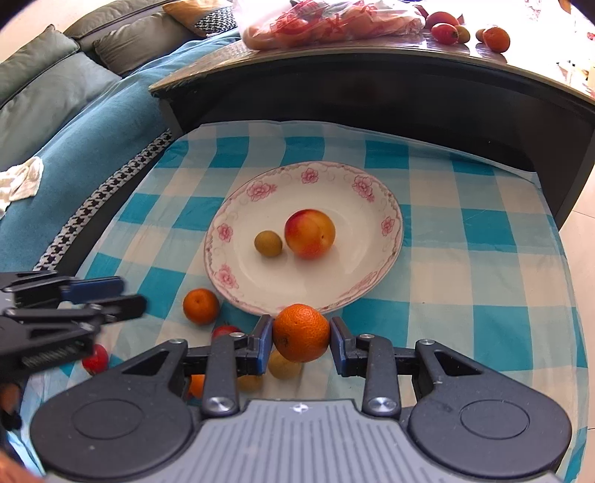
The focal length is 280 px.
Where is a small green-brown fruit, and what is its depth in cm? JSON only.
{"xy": [268, 243], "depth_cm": 25.7}
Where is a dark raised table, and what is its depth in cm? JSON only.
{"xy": [372, 86], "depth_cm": 26.7}
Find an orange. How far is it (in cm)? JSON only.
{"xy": [301, 332], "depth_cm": 12.6}
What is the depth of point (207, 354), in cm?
9.0
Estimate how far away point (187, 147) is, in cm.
40.7
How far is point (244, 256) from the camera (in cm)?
27.2
